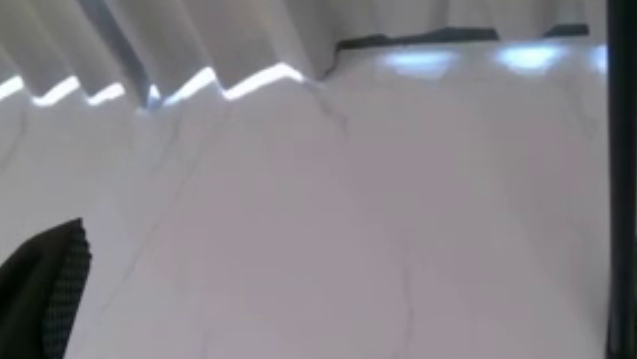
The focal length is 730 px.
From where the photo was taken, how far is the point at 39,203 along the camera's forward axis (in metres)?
1.49

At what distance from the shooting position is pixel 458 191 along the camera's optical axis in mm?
1163

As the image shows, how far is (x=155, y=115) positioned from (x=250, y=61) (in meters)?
0.23

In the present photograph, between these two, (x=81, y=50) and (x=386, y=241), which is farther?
(x=81, y=50)

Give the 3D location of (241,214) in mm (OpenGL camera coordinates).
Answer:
(-135, -63, -1275)

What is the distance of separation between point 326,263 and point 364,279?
7.4cm

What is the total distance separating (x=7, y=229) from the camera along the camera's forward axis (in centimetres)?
145.2

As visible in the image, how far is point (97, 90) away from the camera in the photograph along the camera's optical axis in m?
1.70

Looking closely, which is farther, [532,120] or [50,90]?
[50,90]

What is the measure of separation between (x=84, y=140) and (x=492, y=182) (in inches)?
35.56

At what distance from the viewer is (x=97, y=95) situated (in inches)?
67.15

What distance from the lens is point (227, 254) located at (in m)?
1.22

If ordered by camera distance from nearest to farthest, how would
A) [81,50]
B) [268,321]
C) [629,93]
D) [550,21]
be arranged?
[629,93], [268,321], [550,21], [81,50]

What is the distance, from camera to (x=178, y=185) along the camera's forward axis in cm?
138.6

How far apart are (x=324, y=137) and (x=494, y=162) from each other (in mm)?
323

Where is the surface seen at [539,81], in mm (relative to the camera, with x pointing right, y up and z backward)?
(381, 166, -1294)

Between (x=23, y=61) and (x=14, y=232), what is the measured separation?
49.7cm

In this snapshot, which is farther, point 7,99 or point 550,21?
point 7,99

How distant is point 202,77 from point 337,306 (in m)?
0.73

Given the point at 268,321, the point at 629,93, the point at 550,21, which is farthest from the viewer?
the point at 550,21

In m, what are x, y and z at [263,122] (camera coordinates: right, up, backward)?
(-0.107, 0.108, -1.442)

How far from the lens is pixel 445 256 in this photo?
3.538 feet

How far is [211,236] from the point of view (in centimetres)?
125.9
